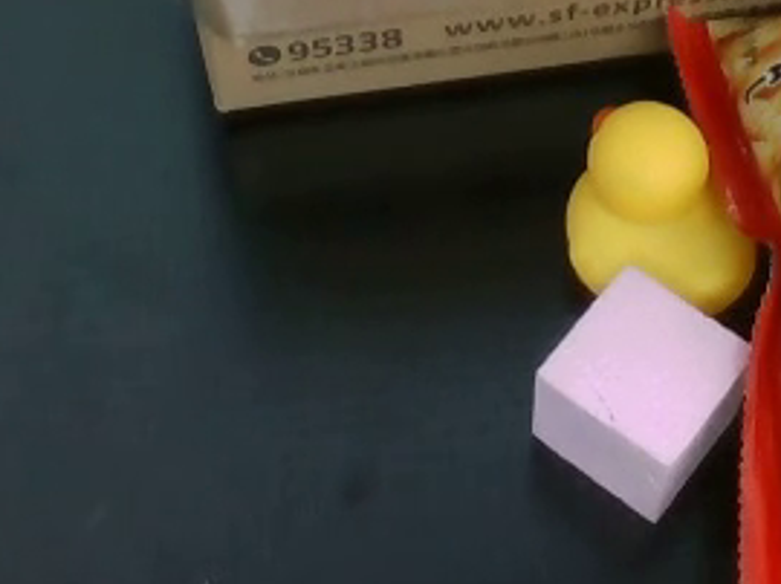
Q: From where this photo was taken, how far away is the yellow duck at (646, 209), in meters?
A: Seen from the camera, the yellow duck at (646, 209) lies at a depth of 0.428 m.
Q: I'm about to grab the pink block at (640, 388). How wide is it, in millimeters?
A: The pink block at (640, 388) is roughly 40 mm across.
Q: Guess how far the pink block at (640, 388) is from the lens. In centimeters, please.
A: The range from the camera to the pink block at (640, 388) is 39.5 cm.
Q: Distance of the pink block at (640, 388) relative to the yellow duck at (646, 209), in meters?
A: The yellow duck at (646, 209) and the pink block at (640, 388) sit about 0.050 m from each other.
